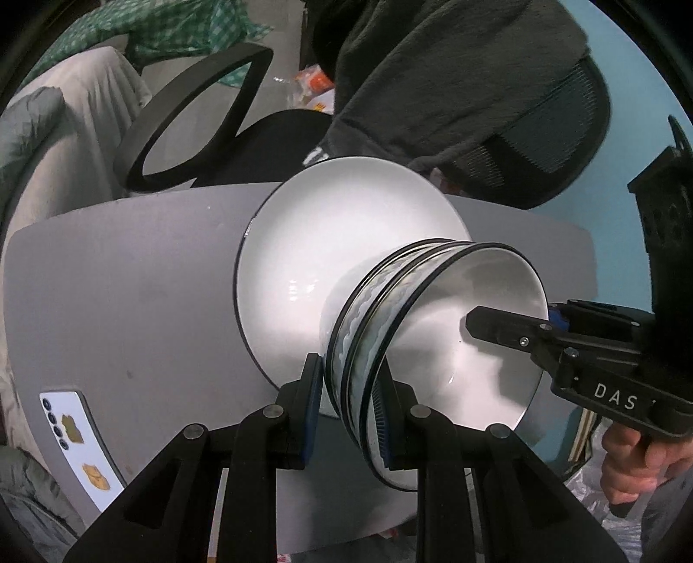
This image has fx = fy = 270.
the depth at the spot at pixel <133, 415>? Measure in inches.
5.6
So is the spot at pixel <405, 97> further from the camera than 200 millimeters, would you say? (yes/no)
Yes
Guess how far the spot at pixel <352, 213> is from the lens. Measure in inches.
7.0
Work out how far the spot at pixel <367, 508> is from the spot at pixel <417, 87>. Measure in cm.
53.0
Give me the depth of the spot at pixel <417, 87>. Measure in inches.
11.3
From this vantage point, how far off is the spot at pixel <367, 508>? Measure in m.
0.206
